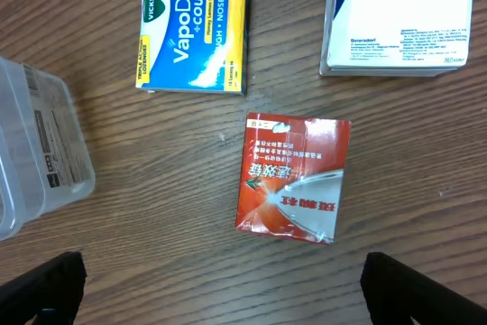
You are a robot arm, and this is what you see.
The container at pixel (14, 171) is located 0.15 m from the end effector's fingertips.
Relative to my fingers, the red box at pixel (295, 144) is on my right.
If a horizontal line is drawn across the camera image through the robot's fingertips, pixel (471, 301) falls below it.
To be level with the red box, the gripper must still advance 0.12 m.
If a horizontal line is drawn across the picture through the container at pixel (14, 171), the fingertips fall below it.
